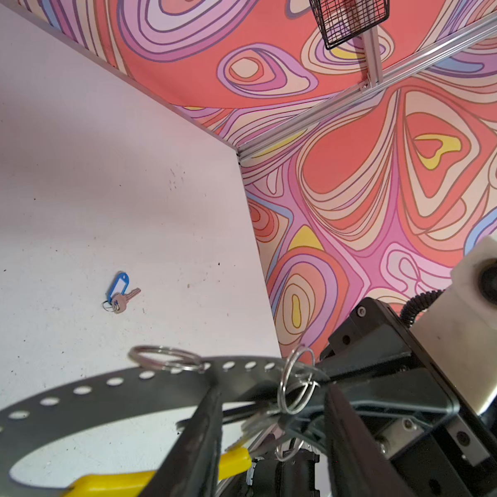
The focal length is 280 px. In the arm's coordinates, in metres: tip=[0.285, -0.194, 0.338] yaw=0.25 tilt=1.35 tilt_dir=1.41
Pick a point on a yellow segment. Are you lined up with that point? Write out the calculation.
Yellow segment: pixel (88, 482)
Spot straight below the gripper: (243, 408)
Error right in the picture ≈ -0.008 m
Error up in the picture ≈ -0.020 m
Picture right, in the arm's axes = (cos(yaw), sin(yaw)) = (cos(0.25), sin(0.25)) = (0.969, 0.247)
Picture up, in the arm's axes = (-sin(yaw), cos(yaw)) = (-0.247, 0.969)
Move = error right × picture right + error up × picture up = -0.008 × (0.969, 0.247) + (-0.020) × (-0.247, 0.969) = (-0.003, -0.021) m
Target = tip + move = (0.285, -0.194) + (-0.003, -0.021) = (0.282, -0.215) m
Distance to move = √((-0.003)² + (-0.021)²) = 0.021 m
Lined up (within 0.02 m)? 0.021 ≥ 0.02, so no
